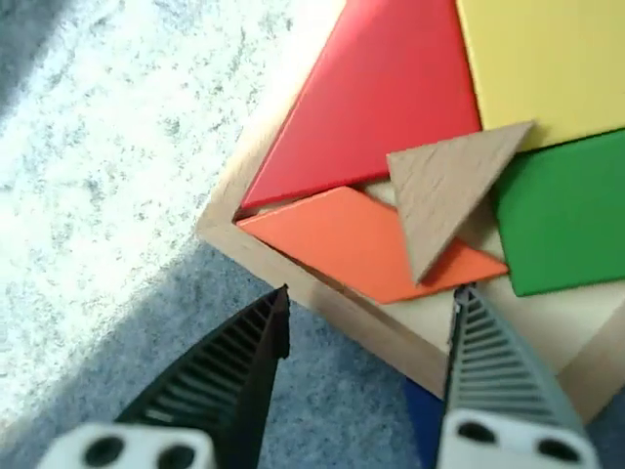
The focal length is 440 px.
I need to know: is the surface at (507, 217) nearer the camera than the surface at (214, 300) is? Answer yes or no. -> yes
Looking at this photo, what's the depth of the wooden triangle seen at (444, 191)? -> 109 mm
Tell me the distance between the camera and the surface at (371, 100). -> 115 mm
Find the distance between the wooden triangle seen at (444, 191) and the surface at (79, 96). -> 121 mm
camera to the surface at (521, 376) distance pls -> 87 mm
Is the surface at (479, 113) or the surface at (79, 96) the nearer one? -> the surface at (479, 113)
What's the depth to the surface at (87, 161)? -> 150 mm
